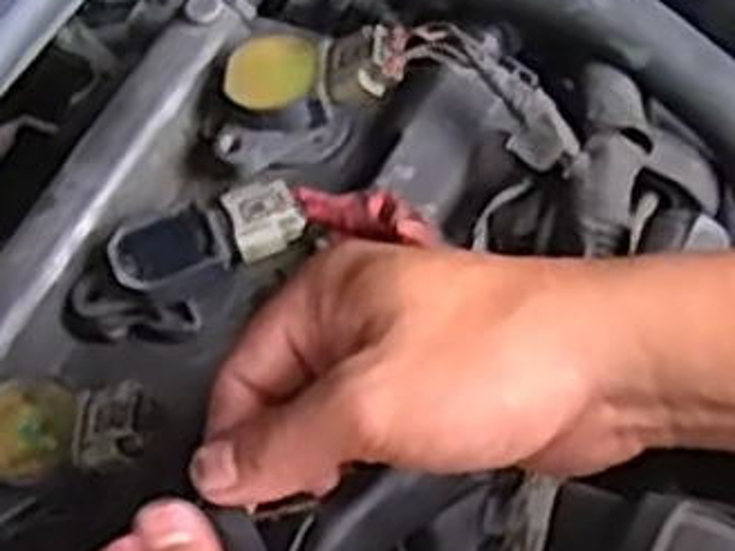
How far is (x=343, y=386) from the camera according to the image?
1.261ft

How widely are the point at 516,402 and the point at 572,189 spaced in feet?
0.582

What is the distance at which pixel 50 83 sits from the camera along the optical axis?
0.851 metres

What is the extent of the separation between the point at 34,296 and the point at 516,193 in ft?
0.597

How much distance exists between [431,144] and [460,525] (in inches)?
6.51

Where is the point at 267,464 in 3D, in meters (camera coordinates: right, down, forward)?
(-0.027, 0.051, 0.401)

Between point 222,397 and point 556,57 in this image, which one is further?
point 556,57

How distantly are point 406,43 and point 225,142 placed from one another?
8.0 centimetres

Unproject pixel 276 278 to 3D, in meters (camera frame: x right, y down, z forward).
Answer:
(-0.035, 0.001, 0.566)

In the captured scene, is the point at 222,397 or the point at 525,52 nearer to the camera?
the point at 222,397

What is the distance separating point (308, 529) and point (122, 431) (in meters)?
0.081

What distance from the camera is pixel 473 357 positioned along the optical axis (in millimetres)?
376

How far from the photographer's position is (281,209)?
0.540m

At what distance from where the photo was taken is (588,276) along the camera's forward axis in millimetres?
385

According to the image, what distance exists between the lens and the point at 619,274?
0.385 meters

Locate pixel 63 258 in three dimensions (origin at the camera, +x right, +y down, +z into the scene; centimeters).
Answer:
(-11.2, -0.6, 54.4)

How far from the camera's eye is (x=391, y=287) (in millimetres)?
391

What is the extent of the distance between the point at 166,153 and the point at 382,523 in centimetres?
20.0

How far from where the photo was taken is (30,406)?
50.3cm

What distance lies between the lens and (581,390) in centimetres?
37.9
